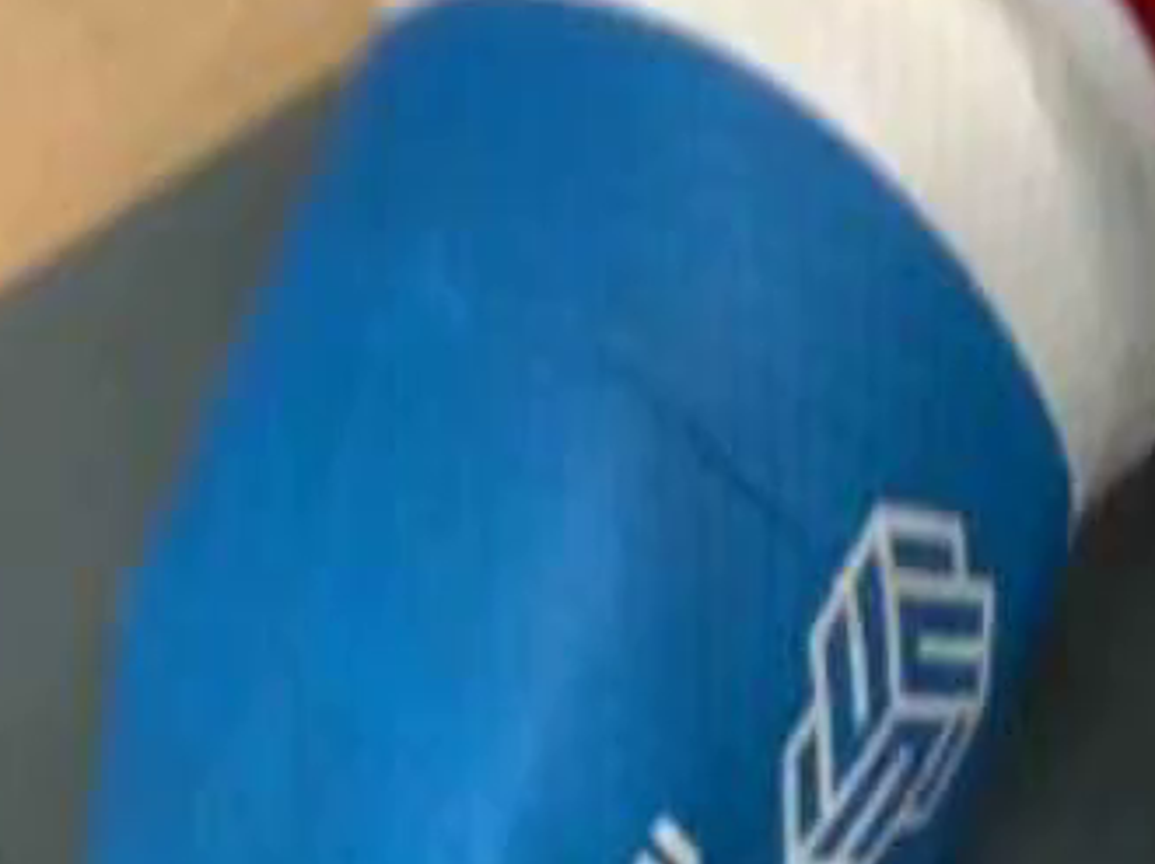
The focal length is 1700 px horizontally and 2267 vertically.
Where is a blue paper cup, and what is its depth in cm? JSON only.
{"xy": [715, 327], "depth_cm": 14.2}
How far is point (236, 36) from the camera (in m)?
0.318
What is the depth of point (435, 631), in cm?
14.4
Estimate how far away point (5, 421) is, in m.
0.278
